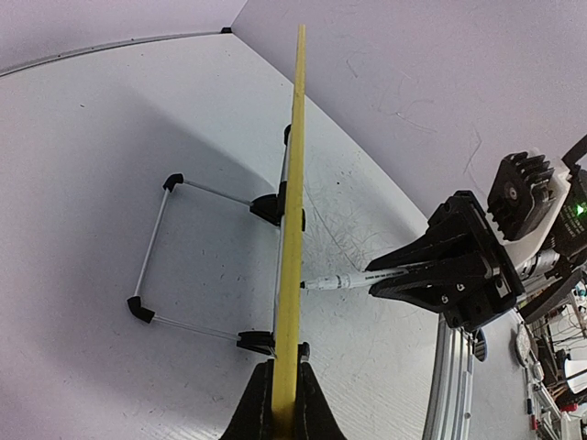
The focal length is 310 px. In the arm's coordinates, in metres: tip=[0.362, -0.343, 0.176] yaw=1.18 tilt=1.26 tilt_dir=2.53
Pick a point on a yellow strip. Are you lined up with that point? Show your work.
Yellow strip: pixel (288, 313)
Spot straight below the gripper: (163, 406)
Error right in the image ≈ -0.014 m (measured parallel to the ground, though from here the point appears right of the landing spot)
Error up in the image ≈ 0.010 m
Image right, in the arm's axes = (cos(yaw), sin(yaw)) = (cos(1.18), sin(1.18)) = (0.381, 0.925)
Image up, in the arm's axes = (-sin(yaw), cos(yaw)) = (-0.925, 0.381)
Move = error right × image right + error up × image up = -0.014 × (0.381, 0.925) + 0.010 × (-0.925, 0.381) = (-0.015, -0.009) m
Target = tip + move = (0.362, -0.343) + (-0.015, -0.009) = (0.347, -0.352) m
Length of the move = √((-0.015)² + (-0.009)²) = 0.017 m
Lined up (within 0.02 m)? 0.017 < 0.02, so yes
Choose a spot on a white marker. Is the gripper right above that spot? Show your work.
White marker: pixel (361, 279)
Spot straight below the gripper: (163, 406)
Error right in the image ≈ 0.074 m
Error up in the image ≈ 0.074 m
Image right, in the arm's axes = (cos(yaw), sin(yaw)) = (cos(1.18), sin(1.18)) = (0.381, 0.925)
Image up, in the arm's axes = (-sin(yaw), cos(yaw)) = (-0.925, 0.381)
Move = error right × image right + error up × image up = 0.074 × (0.381, 0.925) + 0.074 × (-0.925, 0.381) = (-0.040, 0.097) m
Target = tip + move = (0.362, -0.343) + (-0.040, 0.097) = (0.322, -0.246) m
Length of the move = √((-0.040)² + 0.097²) = 0.105 m
Lined up (within 0.02 m)? 0.105 ≥ 0.02, so no
